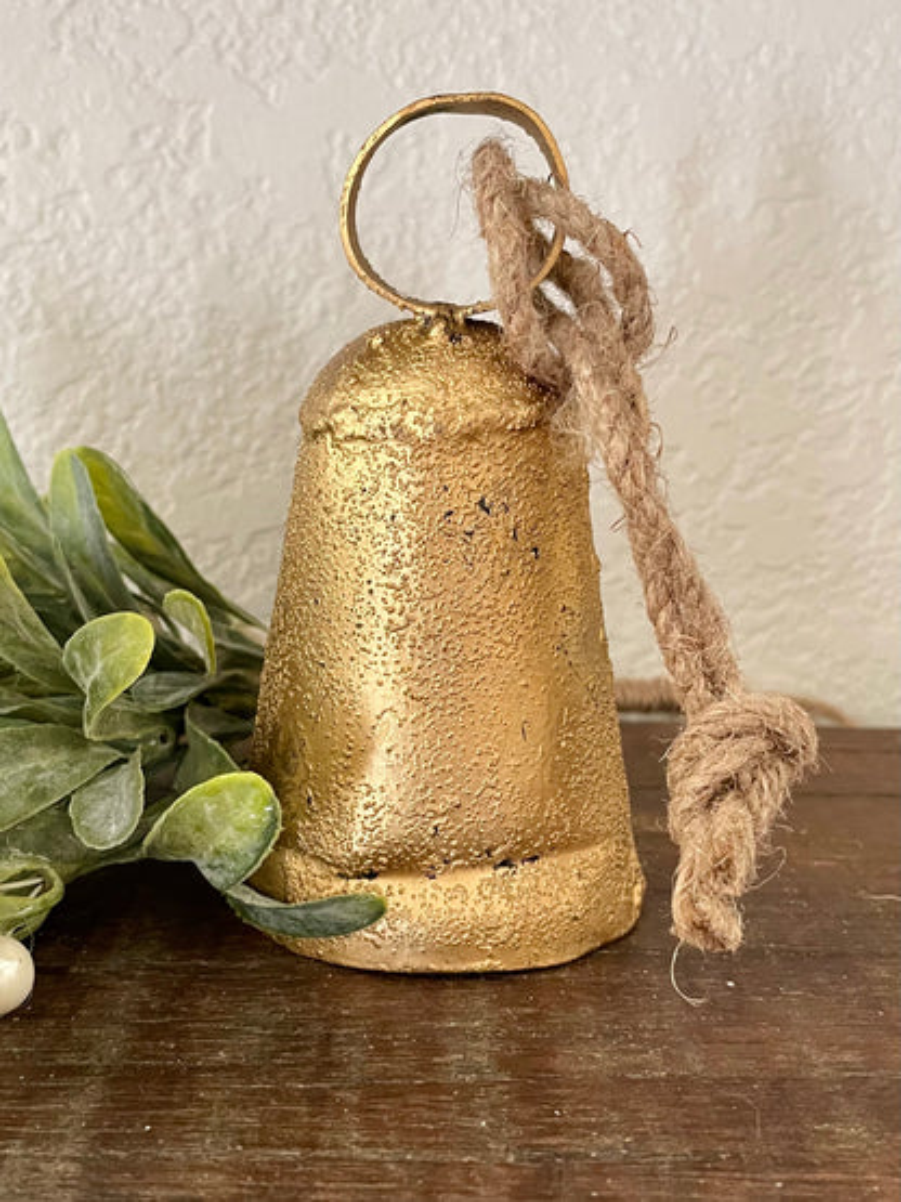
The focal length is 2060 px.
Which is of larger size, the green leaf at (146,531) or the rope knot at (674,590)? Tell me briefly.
Looks like the rope knot.

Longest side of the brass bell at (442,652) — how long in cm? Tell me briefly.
Probably 14.9 centimeters.

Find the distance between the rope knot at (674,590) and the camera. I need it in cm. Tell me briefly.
Depth: 34.2 centimeters.

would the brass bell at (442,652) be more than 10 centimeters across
no

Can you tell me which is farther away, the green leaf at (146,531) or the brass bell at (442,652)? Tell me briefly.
That's the green leaf.

